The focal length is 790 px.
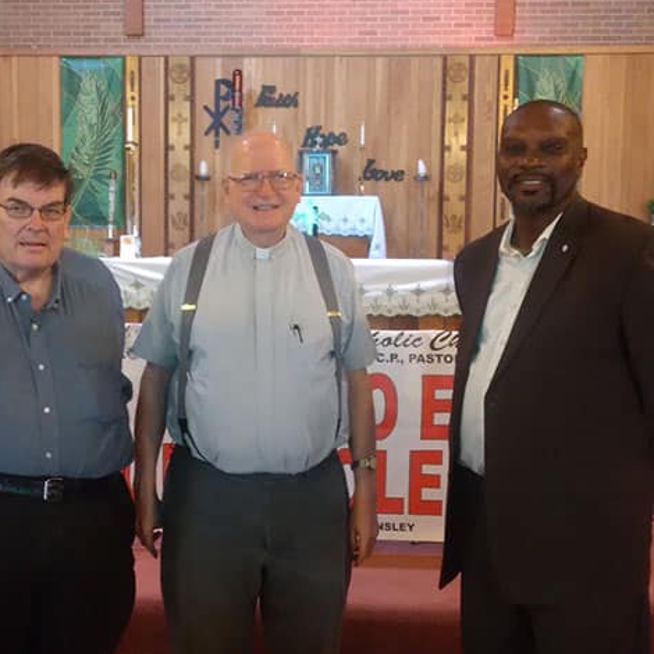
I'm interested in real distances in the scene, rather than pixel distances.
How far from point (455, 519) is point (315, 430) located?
387 millimetres

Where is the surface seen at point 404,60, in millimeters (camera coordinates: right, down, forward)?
(721, -2494, 7240)

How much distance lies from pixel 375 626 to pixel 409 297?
146 centimetres

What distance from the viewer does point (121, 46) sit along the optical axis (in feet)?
25.9

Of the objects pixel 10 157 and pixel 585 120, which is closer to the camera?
pixel 10 157

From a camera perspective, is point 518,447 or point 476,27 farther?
point 476,27

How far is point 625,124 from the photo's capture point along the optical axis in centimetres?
730

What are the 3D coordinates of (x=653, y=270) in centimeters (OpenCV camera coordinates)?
(59, -11, 150)

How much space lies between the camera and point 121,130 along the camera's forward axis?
7218 millimetres

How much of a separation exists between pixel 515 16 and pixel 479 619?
24.6 feet

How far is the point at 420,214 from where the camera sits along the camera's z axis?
297 inches

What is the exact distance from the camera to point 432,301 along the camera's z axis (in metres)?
3.55

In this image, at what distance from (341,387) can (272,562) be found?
39 centimetres

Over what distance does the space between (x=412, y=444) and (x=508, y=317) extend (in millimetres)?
1286

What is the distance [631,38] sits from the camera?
805 cm

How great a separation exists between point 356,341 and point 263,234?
1.02 feet

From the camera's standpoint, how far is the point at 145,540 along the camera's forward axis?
5.81 ft

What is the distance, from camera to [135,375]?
9.41 feet

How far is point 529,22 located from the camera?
801cm

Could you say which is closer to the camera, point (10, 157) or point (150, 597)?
point (10, 157)

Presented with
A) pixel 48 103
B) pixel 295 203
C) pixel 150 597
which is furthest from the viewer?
pixel 48 103

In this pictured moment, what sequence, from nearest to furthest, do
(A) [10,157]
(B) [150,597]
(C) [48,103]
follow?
(A) [10,157]
(B) [150,597]
(C) [48,103]

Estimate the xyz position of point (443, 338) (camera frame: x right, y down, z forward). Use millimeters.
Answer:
(403, 35, 2838)
